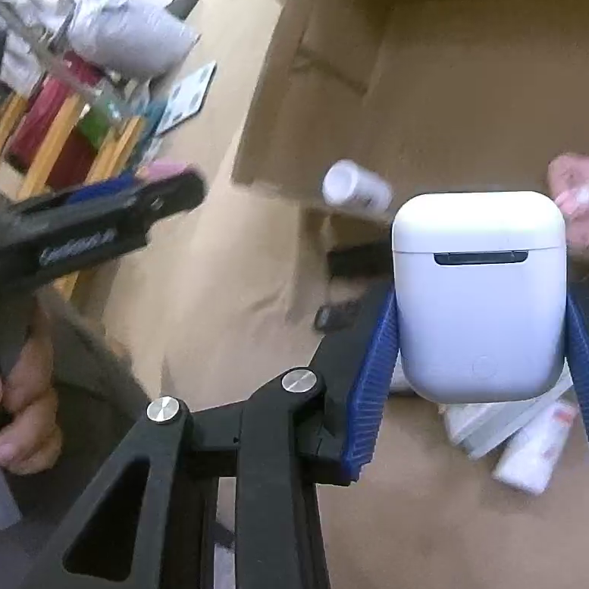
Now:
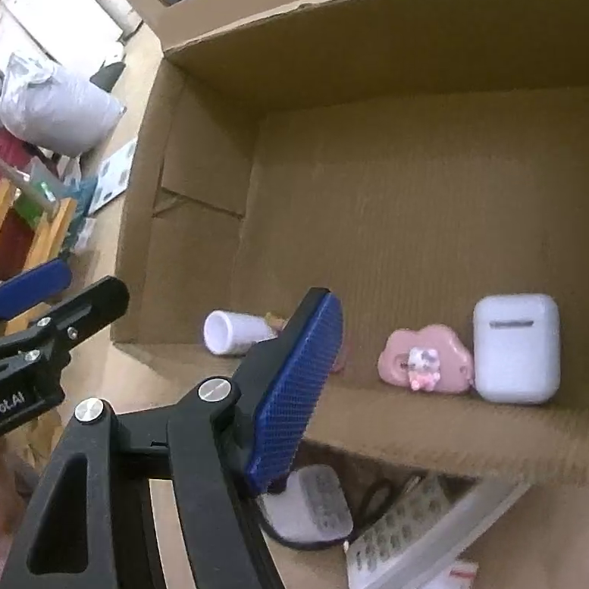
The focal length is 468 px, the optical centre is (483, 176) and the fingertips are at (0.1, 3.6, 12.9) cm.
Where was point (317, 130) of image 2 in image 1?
[447, 17]
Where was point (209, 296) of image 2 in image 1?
[332, 153]
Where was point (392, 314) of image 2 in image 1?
[514, 176]
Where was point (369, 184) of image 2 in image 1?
[492, 67]
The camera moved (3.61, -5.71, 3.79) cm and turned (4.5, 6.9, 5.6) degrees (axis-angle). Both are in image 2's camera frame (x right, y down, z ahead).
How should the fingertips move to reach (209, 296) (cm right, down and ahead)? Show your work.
In image 1: (332, 153)
Lens distortion: too large to triangulate
Depth by eye ≈ 27.5 cm
Right of the camera ≈ -18.9 cm
Down from the camera ≈ 8.3 cm
Offset = (right, down, depth) - fingertips = (-18.9, 8.3, 27.5) - (0.1, 3.6, 12.9) = (-19.0, 4.7, 14.6) cm
If I closed now, would that point be between the fingertips? no
